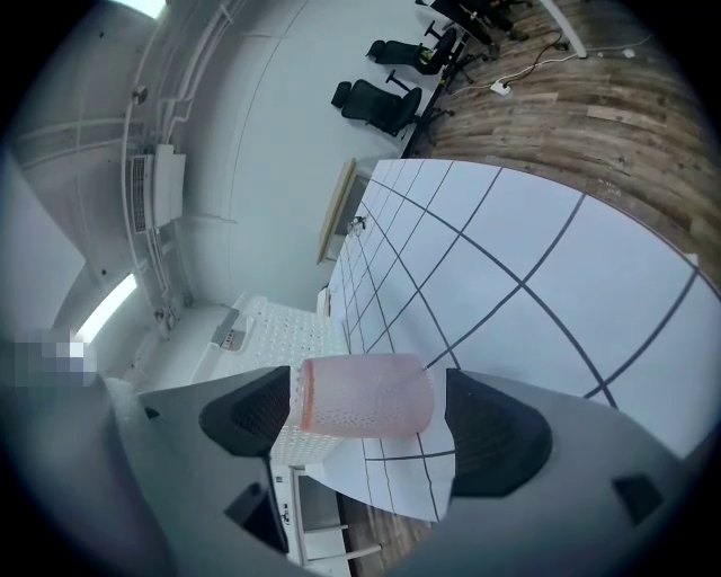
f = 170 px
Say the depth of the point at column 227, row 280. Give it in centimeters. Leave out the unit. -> 260.4
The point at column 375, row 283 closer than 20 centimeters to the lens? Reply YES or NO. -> NO
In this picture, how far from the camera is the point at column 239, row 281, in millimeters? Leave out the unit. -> 2665
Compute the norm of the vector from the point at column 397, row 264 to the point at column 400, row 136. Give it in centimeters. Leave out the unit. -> 255.1
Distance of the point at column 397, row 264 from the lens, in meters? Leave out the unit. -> 0.222
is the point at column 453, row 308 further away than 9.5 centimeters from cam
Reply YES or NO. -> YES
